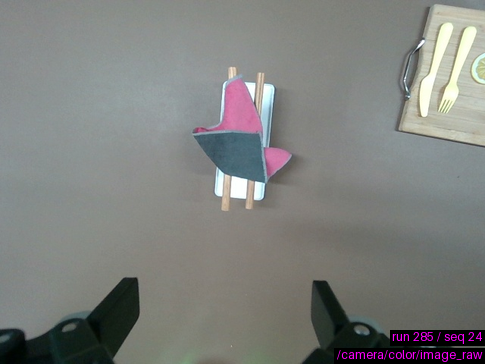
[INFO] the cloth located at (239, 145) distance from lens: 19.5 in
